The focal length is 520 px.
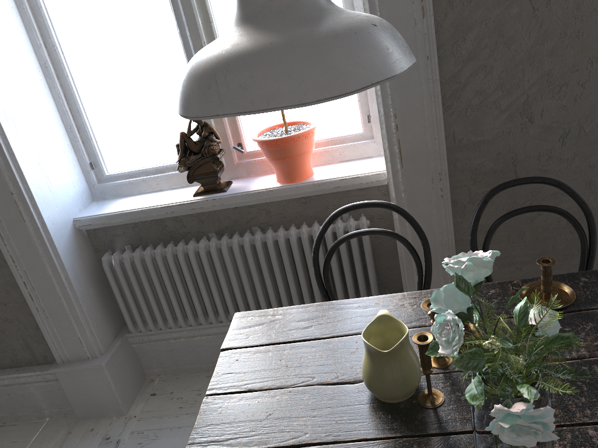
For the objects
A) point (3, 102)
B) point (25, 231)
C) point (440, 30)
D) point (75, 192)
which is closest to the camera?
point (440, 30)

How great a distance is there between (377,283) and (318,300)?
278 mm

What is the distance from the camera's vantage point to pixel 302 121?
2.16m

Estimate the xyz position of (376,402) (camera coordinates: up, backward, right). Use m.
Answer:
(-0.40, -1.16, 0.12)

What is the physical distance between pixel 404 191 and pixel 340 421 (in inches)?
36.7

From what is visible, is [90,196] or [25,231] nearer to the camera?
[25,231]

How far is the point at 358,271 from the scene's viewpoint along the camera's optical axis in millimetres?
2153

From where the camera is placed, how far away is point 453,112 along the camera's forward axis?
68.6 inches

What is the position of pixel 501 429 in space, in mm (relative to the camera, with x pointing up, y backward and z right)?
(-302, -758, 265)

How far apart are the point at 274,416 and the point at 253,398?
9 cm

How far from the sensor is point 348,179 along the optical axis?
2041 millimetres

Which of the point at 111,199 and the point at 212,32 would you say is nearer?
the point at 212,32

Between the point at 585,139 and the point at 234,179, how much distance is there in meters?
1.39

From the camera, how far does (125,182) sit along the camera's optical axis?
7.69ft

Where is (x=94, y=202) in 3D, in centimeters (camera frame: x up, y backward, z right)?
(10, -236, -103)

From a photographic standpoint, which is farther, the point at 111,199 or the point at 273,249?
the point at 111,199

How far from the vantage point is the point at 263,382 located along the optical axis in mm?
1295

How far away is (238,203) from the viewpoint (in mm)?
2141

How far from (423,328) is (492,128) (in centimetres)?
78

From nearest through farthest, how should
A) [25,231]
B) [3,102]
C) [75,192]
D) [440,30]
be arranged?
1. [440,30]
2. [3,102]
3. [25,231]
4. [75,192]

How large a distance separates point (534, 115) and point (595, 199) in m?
0.40

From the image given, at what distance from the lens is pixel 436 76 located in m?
1.66

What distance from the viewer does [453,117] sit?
1750 mm
